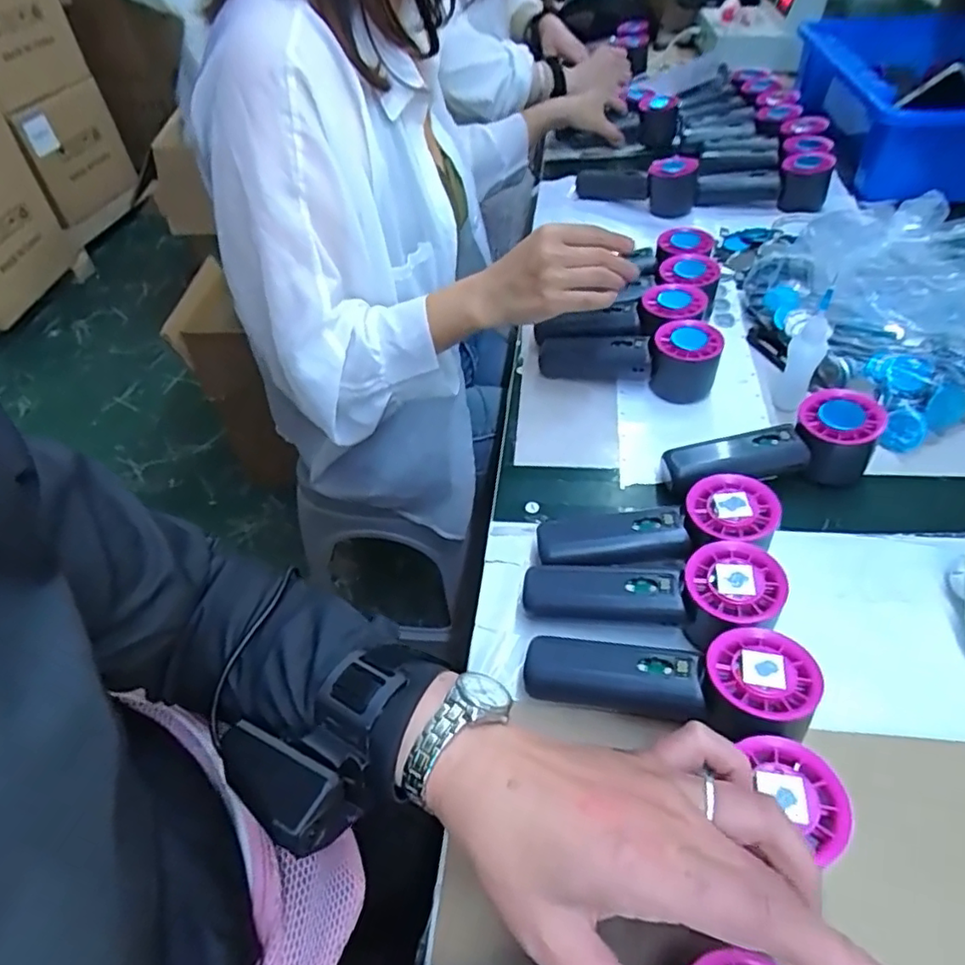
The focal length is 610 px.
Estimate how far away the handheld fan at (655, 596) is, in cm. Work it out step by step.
Endpoints: (526, 612), (787, 577)
Physical span ≈ 17.1 cm
Span in the image = √((787 − 526)² + (612 − 577)²) = 263 px
Depth = focal length × physical span ÷ span in the image = 610 × 17.1 ÷ 263 = 39.7 cm
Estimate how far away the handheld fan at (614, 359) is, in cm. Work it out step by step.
Endpoints: (539, 362), (719, 362)
Physical span ≈ 16.5 cm
Span in the image = 719 − 539 = 180 px
Depth = focal length × physical span ÷ span in the image = 610 × 16.5 ÷ 180 = 55.9 cm
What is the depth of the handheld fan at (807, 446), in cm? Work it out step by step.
Endpoints: (664, 453), (878, 440)
Physical span ≈ 16.2 cm
Span in the image = √((878 − 664)² + (453 − 440)²) = 214 px
Depth = focal length × physical span ÷ span in the image = 610 × 16.2 ÷ 214 = 46.2 cm
